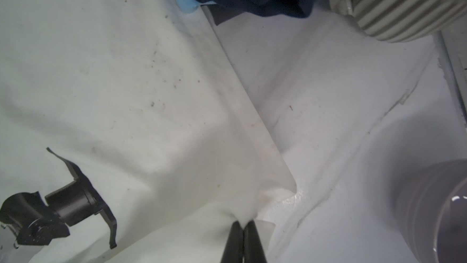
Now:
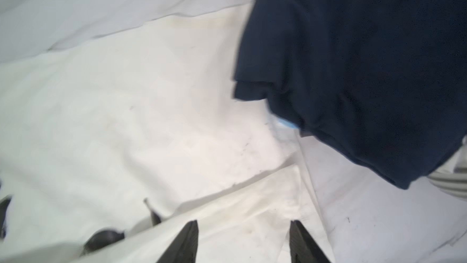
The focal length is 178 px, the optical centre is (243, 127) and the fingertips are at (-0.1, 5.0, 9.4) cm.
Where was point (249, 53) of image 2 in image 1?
out of view
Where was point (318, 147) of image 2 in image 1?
[239, 34]
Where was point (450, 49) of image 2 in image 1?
out of view
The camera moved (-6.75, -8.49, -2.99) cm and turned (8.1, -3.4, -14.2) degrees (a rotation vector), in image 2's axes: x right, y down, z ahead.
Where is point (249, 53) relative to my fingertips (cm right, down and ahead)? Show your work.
In image 1: out of view, so can't triangulate
Depth ≈ 14.8 cm
Right of the camera ≈ 0.5 cm
Down from the camera ≈ -5.7 cm
Offset = (right, down, depth) - fingertips = (0.5, -5.7, 14.8) - (-0.1, 5.0, 9.4) = (0.6, -10.7, 5.4) cm
Between the fingers? no
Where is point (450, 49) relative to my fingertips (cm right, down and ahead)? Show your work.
In image 1: out of view, so can't triangulate
Depth ≈ 12.7 cm
Right of the camera ≈ 14.8 cm
Down from the camera ≈ -5.2 cm
Offset = (right, down, depth) - fingertips = (14.8, -5.2, 12.7) - (-0.1, 5.0, 9.4) = (14.9, -10.2, 3.3) cm
Between the fingers? no
